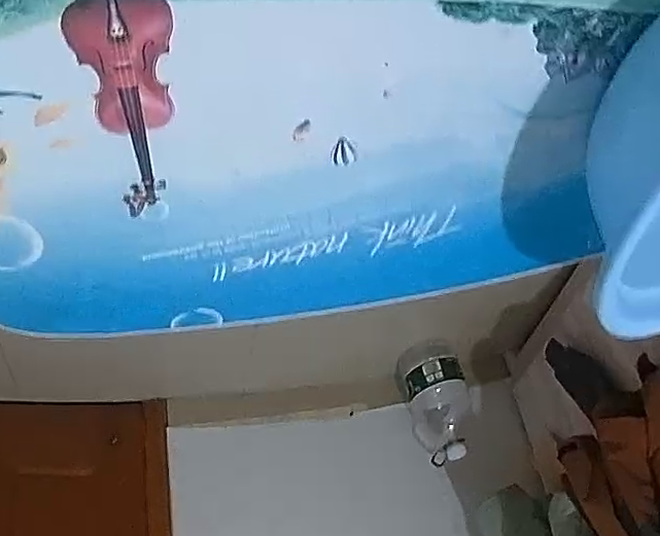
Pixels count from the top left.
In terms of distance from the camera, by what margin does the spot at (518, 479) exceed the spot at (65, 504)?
11.2 inches
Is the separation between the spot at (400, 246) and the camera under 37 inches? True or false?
True
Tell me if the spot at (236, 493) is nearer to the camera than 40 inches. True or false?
False
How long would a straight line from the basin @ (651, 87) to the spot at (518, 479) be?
63.9 inches
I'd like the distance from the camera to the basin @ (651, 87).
11.1 inches
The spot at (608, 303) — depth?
13.1 inches
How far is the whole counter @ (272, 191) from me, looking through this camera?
13.2 inches
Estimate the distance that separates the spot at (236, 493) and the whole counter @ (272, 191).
54.6 inches
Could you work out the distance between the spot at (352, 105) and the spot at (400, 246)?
5.0 inches
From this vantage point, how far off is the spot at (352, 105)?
11.9 inches
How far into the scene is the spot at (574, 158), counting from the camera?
15.1 inches
